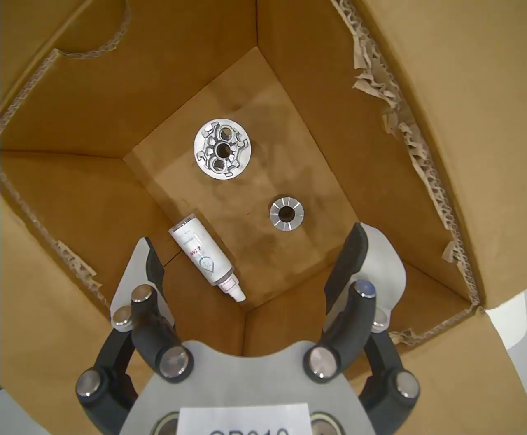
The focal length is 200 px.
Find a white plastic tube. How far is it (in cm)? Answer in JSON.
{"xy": [204, 256], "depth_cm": 25.6}
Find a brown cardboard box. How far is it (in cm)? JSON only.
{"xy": [82, 194], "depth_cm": 17.8}
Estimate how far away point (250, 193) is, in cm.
27.4
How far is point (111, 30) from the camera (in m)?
0.109
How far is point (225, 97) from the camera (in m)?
0.243
